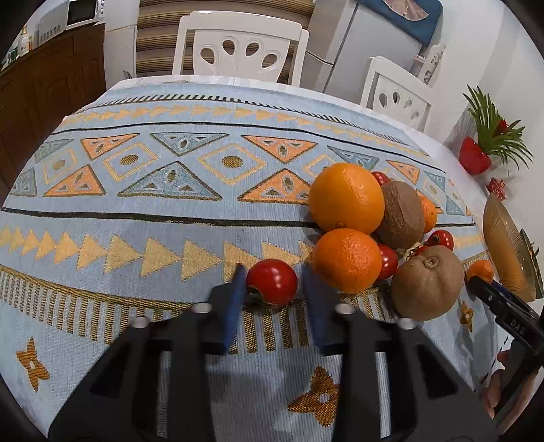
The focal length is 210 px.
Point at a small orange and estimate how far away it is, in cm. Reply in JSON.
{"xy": [346, 260], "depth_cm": 10.9}
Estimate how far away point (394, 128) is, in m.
0.418
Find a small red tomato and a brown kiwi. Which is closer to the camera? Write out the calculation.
Small red tomato: at (271, 286), depth ~ 10.4 cm
Brown kiwi: at (401, 215), depth ~ 14.6 cm
Comparison: 10.4 < 14.6
Closer: small red tomato
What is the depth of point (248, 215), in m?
0.155
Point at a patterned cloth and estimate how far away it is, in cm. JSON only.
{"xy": [153, 217], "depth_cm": 13.2}
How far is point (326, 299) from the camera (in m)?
0.087
